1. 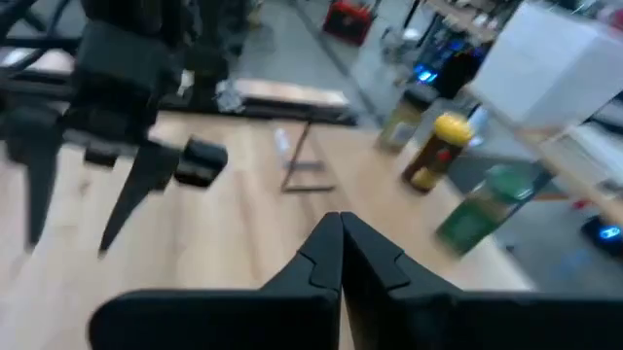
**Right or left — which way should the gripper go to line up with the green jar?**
Right

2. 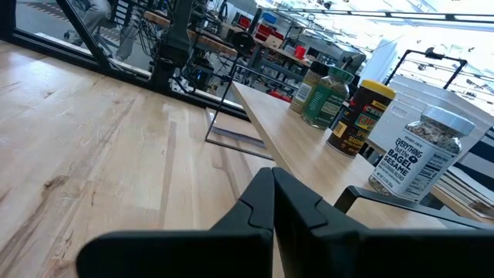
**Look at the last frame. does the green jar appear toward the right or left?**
Right

